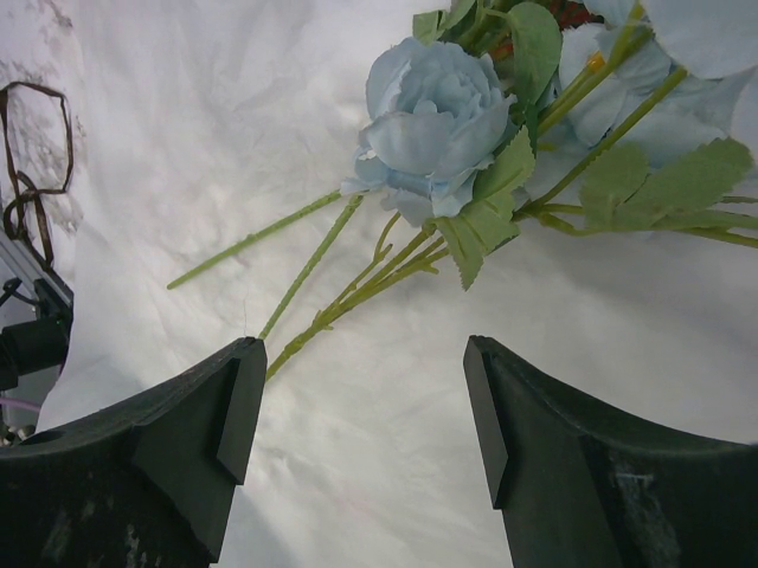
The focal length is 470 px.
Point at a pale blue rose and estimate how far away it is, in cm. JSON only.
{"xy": [438, 103], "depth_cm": 13.9}
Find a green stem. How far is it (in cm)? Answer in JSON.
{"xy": [251, 239], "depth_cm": 32.9}
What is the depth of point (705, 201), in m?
0.104
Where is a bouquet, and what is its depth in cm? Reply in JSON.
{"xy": [628, 70], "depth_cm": 11.8}
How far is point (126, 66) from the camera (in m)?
0.383
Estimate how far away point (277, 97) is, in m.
0.285
